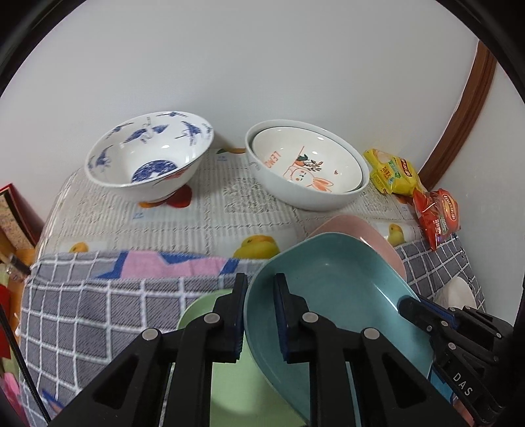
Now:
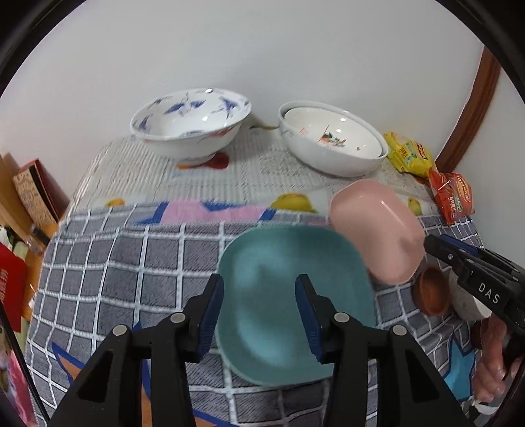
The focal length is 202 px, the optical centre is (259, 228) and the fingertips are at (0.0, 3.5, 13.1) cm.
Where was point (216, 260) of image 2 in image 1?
[178, 318]
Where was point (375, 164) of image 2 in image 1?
[354, 195]
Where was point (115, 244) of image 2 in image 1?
[82, 298]
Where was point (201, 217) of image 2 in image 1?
[161, 271]
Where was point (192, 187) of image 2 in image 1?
[153, 231]
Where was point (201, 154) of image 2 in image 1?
[159, 195]
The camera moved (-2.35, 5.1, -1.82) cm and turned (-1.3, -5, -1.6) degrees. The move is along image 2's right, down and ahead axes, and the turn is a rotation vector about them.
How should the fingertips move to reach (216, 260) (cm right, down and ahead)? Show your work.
Same point in image 1: (178, 318)
Lens distortion: too large to triangulate
Depth by eye ≈ 20.1 cm
Right of the camera = (x − centre x) × depth / focal length = (216 − 259) × 20.1 / 202 = -4.3 cm
Down from the camera = (y − centre y) × depth / focal length = (260 − 228) × 20.1 / 202 = 3.2 cm
From the fingertips = (right, down, depth) − fingertips = (-4.3, 3.2, 20.1) − (0.0, 3.5, 13.1) = (-4.3, -0.3, 7.0) cm
Between the fingers? no
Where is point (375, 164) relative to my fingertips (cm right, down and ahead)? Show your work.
Same point in image 1: (354, 195)
Lens distortion: too large to triangulate
Depth by eye ≈ 25.2 cm
Right of the camera ≈ 17.3 cm
Down from the camera ≈ -9.5 cm
From the fingertips = (right, down, depth) − fingertips = (17.3, -9.5, 25.2) − (0.0, 3.5, 13.1) = (17.3, -13.0, 12.1) cm
Between the fingers? no
